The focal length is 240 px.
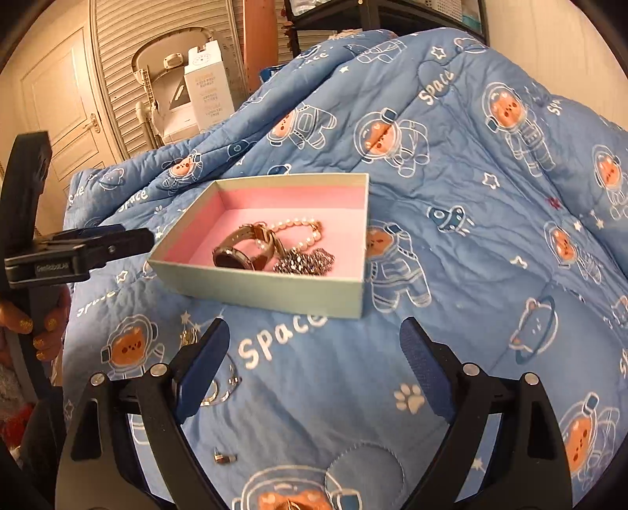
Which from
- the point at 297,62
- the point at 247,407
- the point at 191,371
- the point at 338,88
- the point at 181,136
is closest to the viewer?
the point at 191,371

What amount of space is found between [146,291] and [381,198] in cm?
30.4

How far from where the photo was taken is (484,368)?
0.13 meters

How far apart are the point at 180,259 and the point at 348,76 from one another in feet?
1.03

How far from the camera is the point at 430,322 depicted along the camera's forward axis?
167mm

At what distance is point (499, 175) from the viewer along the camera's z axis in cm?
24.1

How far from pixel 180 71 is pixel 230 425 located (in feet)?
5.03

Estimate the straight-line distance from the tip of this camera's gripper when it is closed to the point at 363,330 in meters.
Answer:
0.06

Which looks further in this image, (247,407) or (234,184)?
(234,184)

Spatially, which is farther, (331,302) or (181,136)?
(181,136)

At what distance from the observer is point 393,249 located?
8.87 inches

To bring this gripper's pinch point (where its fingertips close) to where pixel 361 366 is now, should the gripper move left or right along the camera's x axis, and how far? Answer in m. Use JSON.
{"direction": "right", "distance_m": 0.032}

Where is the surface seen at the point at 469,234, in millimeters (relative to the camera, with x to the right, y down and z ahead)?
(174, -21, 228)

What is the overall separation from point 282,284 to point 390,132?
0.25 m

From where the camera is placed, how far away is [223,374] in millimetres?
156

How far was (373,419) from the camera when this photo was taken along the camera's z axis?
0.410 feet

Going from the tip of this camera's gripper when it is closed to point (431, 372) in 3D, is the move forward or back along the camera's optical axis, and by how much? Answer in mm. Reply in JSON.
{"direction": "back", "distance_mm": 57}

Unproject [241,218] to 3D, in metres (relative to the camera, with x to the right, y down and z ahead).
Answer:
(-0.092, -0.045, 0.300)

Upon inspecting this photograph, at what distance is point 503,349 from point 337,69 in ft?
1.24

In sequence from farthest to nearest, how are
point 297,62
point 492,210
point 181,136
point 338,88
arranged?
point 181,136, point 297,62, point 338,88, point 492,210

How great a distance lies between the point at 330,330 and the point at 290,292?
0.140 ft

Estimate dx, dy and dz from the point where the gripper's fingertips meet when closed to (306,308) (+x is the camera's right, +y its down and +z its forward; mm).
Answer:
(-6, 6, 52)

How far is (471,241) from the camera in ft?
0.72

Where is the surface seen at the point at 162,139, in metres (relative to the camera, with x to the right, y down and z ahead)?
(-0.848, -0.639, 1.052)

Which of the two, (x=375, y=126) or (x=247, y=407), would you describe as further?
(x=375, y=126)

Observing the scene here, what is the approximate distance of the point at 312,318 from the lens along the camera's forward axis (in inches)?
7.28

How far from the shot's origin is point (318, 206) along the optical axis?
288 millimetres
